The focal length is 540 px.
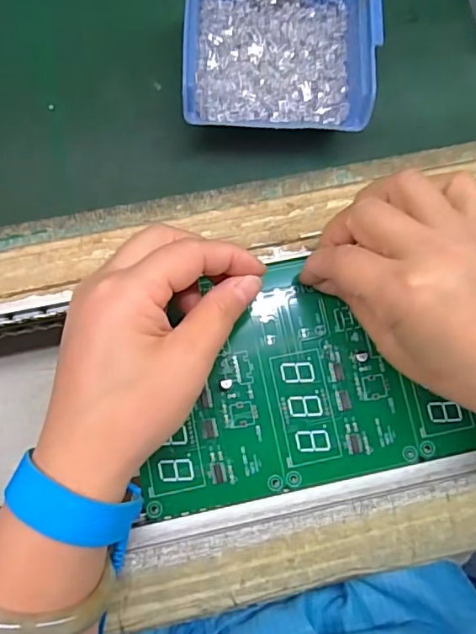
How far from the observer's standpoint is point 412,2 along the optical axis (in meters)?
0.333

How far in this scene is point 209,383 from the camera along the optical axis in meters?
0.299

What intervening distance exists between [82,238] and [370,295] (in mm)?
161

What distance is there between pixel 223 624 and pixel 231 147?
0.324 metres

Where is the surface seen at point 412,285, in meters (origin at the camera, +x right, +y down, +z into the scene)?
(0.074, -0.014, 0.228)

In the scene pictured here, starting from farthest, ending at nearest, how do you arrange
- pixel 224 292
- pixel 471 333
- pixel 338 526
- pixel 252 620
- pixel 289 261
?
pixel 252 620, pixel 289 261, pixel 338 526, pixel 224 292, pixel 471 333

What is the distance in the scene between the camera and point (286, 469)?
0.964 ft

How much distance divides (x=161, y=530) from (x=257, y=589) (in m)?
0.056

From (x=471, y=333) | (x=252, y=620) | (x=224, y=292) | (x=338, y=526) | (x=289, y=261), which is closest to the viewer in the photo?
(x=471, y=333)

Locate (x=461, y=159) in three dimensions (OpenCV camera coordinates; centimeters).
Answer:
(13.2, -9.4, 31.4)

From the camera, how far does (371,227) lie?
252 millimetres

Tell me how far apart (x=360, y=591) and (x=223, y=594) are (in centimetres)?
15.7

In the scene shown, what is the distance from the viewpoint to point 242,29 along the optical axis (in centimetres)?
30.5

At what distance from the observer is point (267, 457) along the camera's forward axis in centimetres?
29.5

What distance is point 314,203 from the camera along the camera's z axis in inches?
12.14

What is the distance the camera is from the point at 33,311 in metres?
0.303

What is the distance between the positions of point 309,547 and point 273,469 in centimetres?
4.2

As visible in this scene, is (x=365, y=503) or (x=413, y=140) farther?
(x=413, y=140)

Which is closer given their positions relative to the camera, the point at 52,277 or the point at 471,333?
the point at 471,333

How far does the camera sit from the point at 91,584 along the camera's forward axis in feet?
0.778

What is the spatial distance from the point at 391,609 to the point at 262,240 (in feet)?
0.884

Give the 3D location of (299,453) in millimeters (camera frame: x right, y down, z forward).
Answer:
(34, 74, 296)

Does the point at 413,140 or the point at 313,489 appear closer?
the point at 313,489
